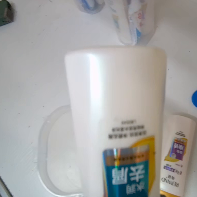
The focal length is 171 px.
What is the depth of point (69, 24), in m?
0.387
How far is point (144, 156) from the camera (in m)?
0.075
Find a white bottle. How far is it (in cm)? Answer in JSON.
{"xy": [118, 107], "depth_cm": 6.9}
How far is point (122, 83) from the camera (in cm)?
6.6
